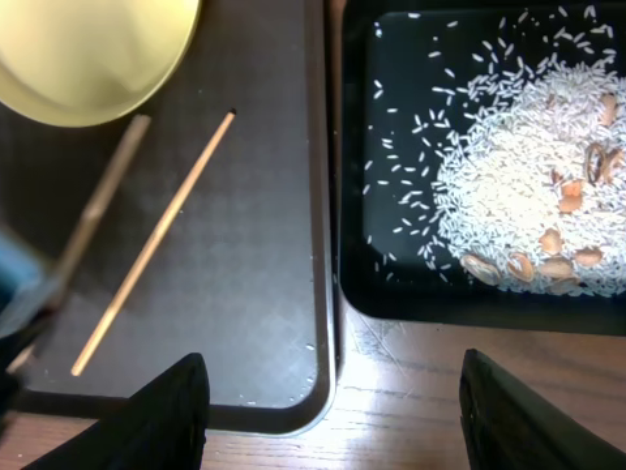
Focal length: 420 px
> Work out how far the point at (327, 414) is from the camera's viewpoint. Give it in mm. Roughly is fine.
roughly 311 millimeters
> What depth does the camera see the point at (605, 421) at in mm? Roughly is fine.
roughly 271 millimeters
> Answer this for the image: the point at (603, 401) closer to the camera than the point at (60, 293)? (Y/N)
Y
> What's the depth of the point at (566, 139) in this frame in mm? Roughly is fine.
roughly 237 millimeters
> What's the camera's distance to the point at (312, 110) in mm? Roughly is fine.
roughly 264 millimeters
